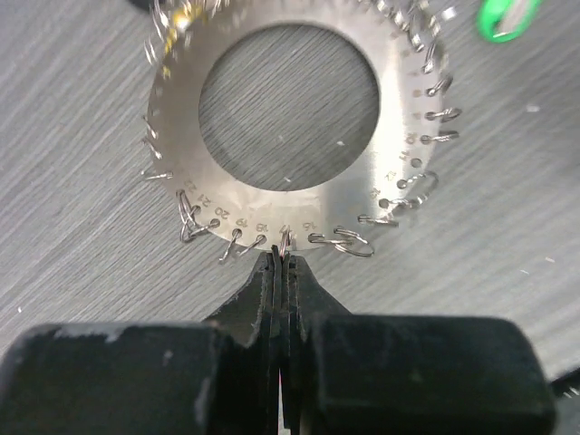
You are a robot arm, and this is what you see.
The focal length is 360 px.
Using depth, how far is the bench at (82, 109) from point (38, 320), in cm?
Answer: 14.4cm.
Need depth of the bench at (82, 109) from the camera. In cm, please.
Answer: 20.7cm.
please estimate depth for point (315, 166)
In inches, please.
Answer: 7.6in.
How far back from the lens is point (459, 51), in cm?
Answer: 17.3cm.
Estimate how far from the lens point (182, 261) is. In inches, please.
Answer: 8.4in.
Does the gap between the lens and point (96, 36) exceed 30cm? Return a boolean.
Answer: False
